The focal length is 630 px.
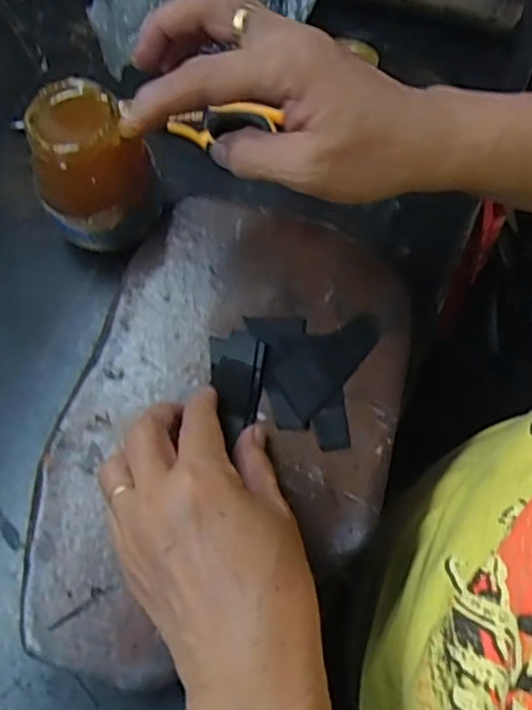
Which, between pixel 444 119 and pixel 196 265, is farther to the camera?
pixel 196 265

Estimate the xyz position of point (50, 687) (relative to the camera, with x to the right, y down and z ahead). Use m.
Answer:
(-0.105, 0.162, 0.302)

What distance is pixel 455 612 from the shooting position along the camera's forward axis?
0.820 ft

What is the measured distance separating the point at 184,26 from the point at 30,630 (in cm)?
28.8

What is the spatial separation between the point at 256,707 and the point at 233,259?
9.50 inches

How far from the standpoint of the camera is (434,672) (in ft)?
0.840

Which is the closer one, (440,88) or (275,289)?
(440,88)

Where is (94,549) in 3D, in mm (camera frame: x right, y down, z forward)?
(-85, 96, 310)

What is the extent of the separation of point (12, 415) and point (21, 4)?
1.172ft

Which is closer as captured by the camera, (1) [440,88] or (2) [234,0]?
(2) [234,0]

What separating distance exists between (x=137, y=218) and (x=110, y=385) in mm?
104

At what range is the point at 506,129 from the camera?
0.953 ft

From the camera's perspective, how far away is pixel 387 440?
32.5cm

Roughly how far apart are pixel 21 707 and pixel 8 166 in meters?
0.342

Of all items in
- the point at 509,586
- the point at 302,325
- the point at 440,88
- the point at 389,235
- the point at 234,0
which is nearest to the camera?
the point at 509,586

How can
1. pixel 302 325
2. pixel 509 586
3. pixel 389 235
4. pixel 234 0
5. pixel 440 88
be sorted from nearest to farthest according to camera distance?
pixel 509 586 < pixel 234 0 < pixel 440 88 < pixel 302 325 < pixel 389 235

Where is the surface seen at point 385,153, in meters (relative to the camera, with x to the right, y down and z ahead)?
(0.052, -0.088, 0.278)

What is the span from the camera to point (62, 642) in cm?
29.1

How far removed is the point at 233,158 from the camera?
292 mm

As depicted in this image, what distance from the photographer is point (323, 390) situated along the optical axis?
33.7 cm

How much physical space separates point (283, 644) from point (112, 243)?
0.841 feet

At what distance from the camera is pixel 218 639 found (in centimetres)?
23.5

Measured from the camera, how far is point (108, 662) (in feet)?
0.941
